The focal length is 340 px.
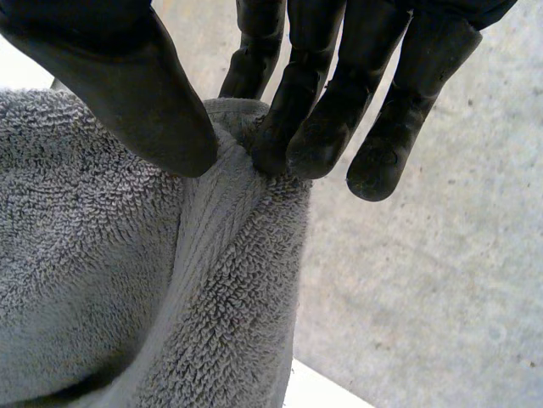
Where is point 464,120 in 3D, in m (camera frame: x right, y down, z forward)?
(0.367, -0.151, 0.622)

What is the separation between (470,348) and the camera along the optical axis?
59.4cm

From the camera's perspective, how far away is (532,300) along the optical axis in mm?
574

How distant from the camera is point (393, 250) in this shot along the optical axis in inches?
25.15

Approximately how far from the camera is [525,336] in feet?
1.882

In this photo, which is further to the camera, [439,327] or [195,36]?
[195,36]

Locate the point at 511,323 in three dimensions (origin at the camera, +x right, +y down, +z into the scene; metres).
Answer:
(0.426, 0.214, 0.581)

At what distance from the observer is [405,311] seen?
625 millimetres

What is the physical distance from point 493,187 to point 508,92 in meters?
0.177

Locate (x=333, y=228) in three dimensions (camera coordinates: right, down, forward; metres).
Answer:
(0.131, 0.054, 0.670)

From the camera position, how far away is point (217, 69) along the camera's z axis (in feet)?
2.496

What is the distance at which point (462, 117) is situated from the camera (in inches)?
24.50

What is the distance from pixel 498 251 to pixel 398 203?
0.621 feet

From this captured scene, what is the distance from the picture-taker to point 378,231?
64.8 centimetres

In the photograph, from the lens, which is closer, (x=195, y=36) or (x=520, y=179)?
(x=520, y=179)

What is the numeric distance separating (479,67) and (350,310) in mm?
521

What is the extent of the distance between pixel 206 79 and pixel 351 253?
50.1 cm

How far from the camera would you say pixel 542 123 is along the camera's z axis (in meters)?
0.588

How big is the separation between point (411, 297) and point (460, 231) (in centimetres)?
15.0

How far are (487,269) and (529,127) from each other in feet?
0.864
